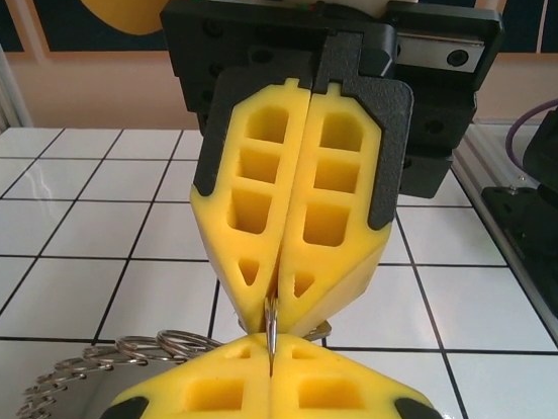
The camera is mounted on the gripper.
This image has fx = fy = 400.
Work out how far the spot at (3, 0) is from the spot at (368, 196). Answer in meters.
0.728 meters
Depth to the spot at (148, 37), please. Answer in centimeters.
62.1 centimeters
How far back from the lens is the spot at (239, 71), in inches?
4.4 inches
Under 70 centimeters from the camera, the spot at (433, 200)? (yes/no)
yes
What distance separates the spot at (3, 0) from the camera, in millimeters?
587 millimeters
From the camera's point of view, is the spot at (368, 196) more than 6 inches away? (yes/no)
no
